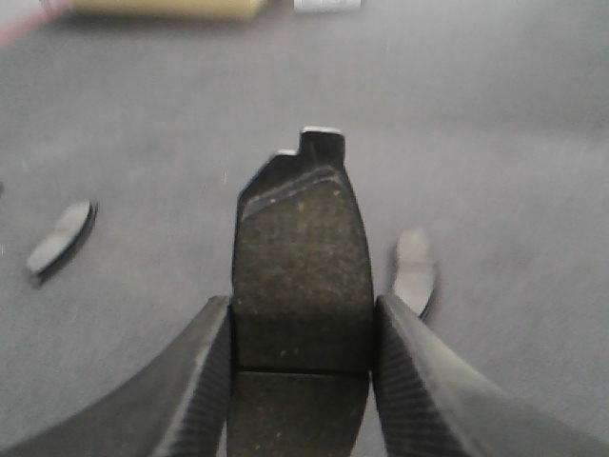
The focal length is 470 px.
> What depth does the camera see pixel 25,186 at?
It's 58.9 centimeters away.
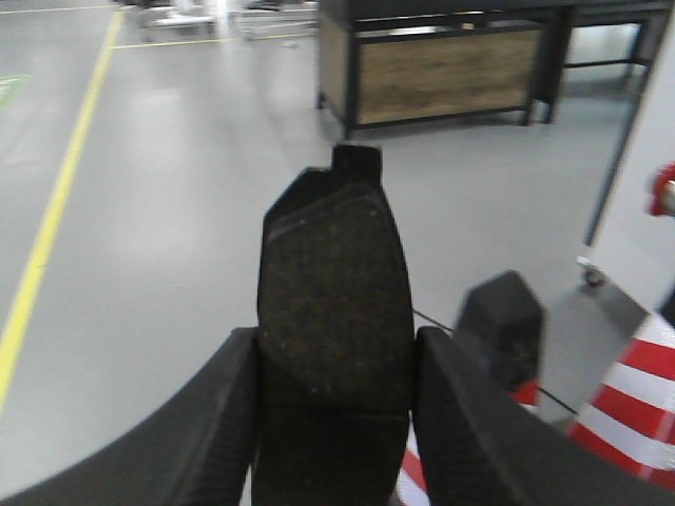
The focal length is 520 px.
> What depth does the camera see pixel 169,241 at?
It's 202.2 centimeters away.
